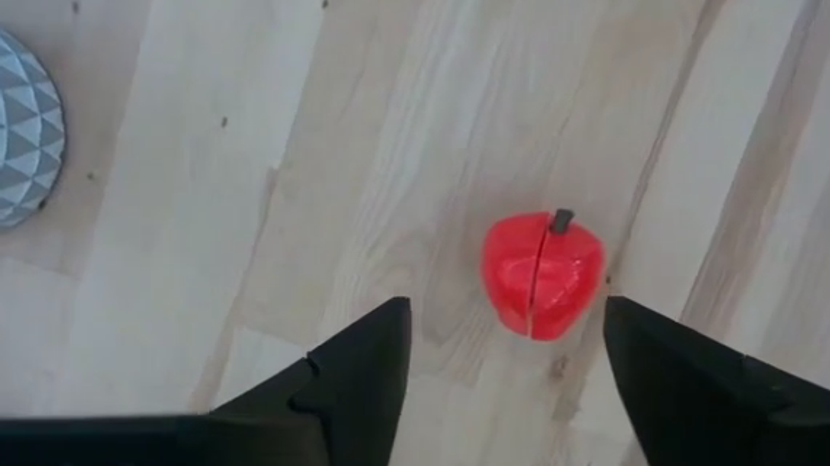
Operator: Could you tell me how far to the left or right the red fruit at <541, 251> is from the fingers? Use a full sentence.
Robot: The lateral offset of the red fruit at <541, 251> from the gripper fingertips is 2 cm to the right.
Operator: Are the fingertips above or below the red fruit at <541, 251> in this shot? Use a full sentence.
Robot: The fingertips appear below the red fruit at <541, 251> in the shot.
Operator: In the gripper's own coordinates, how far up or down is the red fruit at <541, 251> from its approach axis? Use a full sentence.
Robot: The up/down offset of the red fruit at <541, 251> from the tool axis, in gripper coordinates, is 2 cm down.
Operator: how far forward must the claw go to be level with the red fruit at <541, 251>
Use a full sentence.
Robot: Counting only the direction the gripper points, the red fruit at <541, 251> is ahead of the jaw tips by 10 cm.
